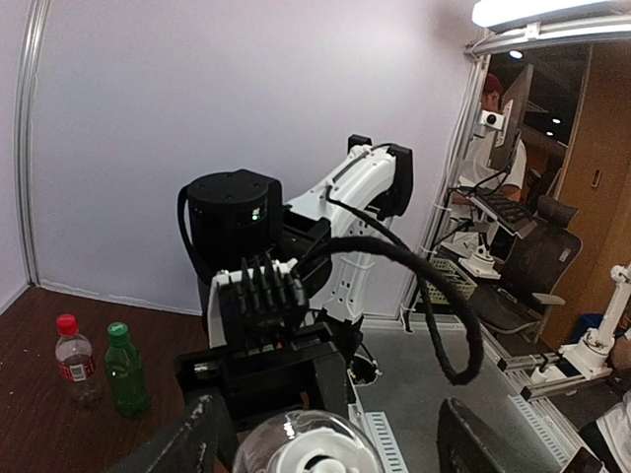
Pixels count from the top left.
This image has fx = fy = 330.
more distant: the white cap at pixel (x=312, y=455) or the small bottle at pixel (x=73, y=360): The small bottle.
the white cap at pixel (x=312, y=455) ↔ the small bottle at pixel (x=73, y=360) distance: 46.5 centimeters.
distance camera to the dark green bottle at pixel (x=125, y=369): 38.6 centimeters.
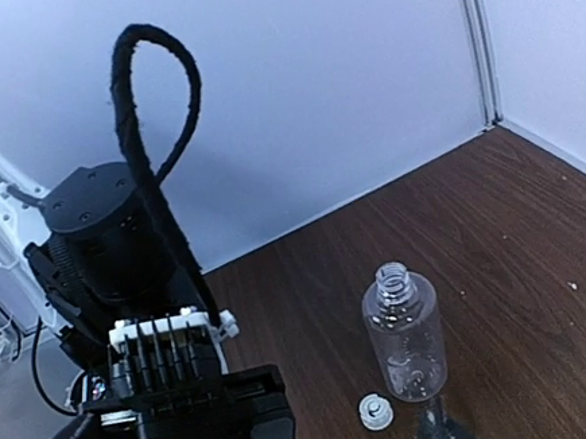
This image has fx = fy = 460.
more distant: the spot at (x=49, y=313) or the spot at (x=433, y=349): The spot at (x=49, y=313).
the spot at (x=534, y=287) ↔ the spot at (x=6, y=385) distance: 83.3 centimeters.
distance camera to the spot at (x=252, y=346): 58.8 centimeters.
